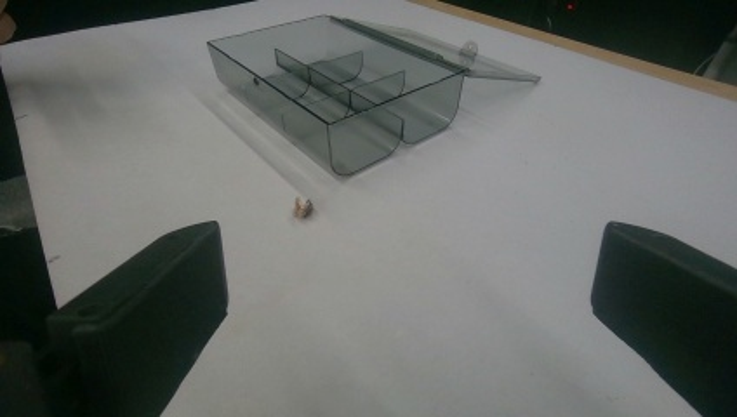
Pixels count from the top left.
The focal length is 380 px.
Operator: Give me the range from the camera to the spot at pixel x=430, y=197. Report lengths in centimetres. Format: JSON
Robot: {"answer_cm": 24.2}
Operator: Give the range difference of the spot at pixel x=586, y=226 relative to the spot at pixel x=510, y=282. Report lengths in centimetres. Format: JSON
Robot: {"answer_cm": 3.1}
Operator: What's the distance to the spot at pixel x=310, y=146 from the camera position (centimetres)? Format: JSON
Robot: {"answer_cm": 25.8}
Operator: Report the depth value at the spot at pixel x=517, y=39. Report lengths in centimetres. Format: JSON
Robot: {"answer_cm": 45.7}
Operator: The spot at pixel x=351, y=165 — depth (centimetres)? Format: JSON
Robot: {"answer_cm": 25.2}
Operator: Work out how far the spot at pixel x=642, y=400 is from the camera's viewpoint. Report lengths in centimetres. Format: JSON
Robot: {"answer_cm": 15.0}
